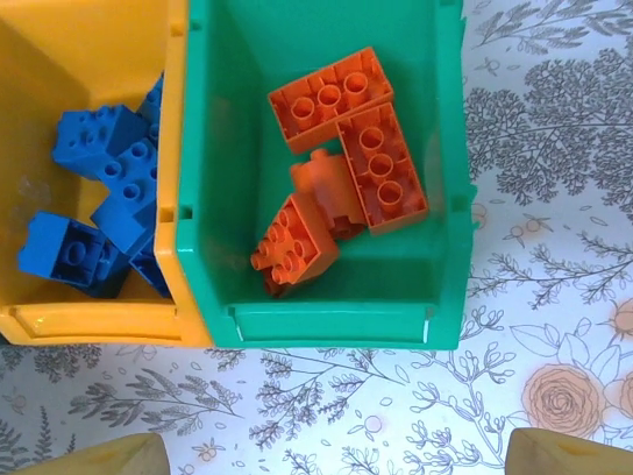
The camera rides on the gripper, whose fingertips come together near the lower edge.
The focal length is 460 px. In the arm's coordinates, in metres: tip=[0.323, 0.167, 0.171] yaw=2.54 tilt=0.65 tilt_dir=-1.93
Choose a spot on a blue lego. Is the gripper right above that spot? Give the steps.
Blue lego: pixel (91, 139)
Going straight down, the gripper lands at: (388, 398)
Offset right in the picture: about -0.147 m
Offset up in the picture: about 0.138 m
Picture right, in the arm's axes = (cos(yaw), sin(yaw)) = (cos(2.54), sin(2.54)) = (-0.824, 0.566)
Picture up, in the arm's axes = (-sin(yaw), cos(yaw)) = (-0.566, -0.824)
Move = offset right * picture right + offset up * picture up = -0.147 * (-0.824, 0.566) + 0.138 * (-0.566, -0.824) = (0.043, -0.197) m
Goal = tip + move = (0.323, 0.167) + (0.043, -0.197) = (0.366, -0.030) m
Length of the move = sqrt(0.043^2 + (-0.197)^2) = 0.202 m
Lined up (within 0.02 m)? 0.202 >= 0.02, so no
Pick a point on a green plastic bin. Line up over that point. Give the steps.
Green plastic bin: pixel (393, 288)
Going straight down, the gripper lands at: (388, 398)
Offset right in the picture: about 0.006 m
Offset up in the picture: about 0.059 m
Picture right, in the arm's axes = (cos(yaw), sin(yaw)) = (cos(2.54), sin(2.54)) = (-0.824, 0.566)
Picture up, in the arm's axes = (-sin(yaw), cos(yaw)) = (-0.566, -0.824)
Move = offset right * picture right + offset up * picture up = 0.006 * (-0.824, 0.566) + 0.059 * (-0.566, -0.824) = (-0.038, -0.045) m
Goal = tip + move = (0.323, 0.167) + (-0.038, -0.045) = (0.285, 0.122) m
Length of the move = sqrt((-0.038)^2 + (-0.045)^2) = 0.059 m
Lined up to begin with (within 0.02 m)? 0.059 >= 0.02, so no
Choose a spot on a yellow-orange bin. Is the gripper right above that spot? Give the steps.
Yellow-orange bin: pixel (42, 58)
Going straight down, the gripper lands at: (388, 398)
Offset right in the picture: about -0.185 m
Offset up in the picture: about 0.193 m
Picture right, in the arm's axes = (cos(yaw), sin(yaw)) = (cos(2.54), sin(2.54)) = (-0.824, 0.566)
Picture up, in the arm's axes = (-sin(yaw), cos(yaw)) = (-0.566, -0.824)
Move = offset right * picture right + offset up * picture up = -0.185 * (-0.824, 0.566) + 0.193 * (-0.566, -0.824) = (0.043, -0.264) m
Goal = tip + move = (0.323, 0.167) + (0.043, -0.264) = (0.366, -0.097) m
Length of the move = sqrt(0.043^2 + (-0.264)^2) = 0.267 m
Lined up (within 0.02 m)? 0.267 >= 0.02, so no
